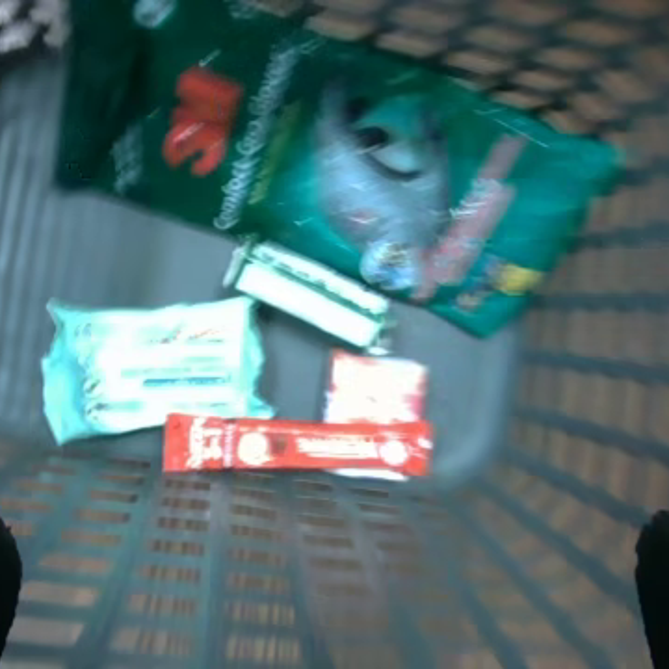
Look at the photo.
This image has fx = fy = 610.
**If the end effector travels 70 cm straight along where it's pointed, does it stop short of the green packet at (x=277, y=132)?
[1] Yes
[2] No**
2

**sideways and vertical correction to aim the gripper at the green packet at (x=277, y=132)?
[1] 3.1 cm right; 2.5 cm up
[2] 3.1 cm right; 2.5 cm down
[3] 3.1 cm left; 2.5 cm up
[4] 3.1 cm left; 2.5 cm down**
3

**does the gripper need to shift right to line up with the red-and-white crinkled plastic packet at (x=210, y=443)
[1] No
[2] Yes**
1

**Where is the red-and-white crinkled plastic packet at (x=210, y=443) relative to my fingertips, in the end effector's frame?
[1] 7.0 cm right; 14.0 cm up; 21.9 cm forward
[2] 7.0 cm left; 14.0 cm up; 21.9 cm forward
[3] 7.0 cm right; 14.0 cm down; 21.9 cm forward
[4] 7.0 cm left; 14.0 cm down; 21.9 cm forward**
4

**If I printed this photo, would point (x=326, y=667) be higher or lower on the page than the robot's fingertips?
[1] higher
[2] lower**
2

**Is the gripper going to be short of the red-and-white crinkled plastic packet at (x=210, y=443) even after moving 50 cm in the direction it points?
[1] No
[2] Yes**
1

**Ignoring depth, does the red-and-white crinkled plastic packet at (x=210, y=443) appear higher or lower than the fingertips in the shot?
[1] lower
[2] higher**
2

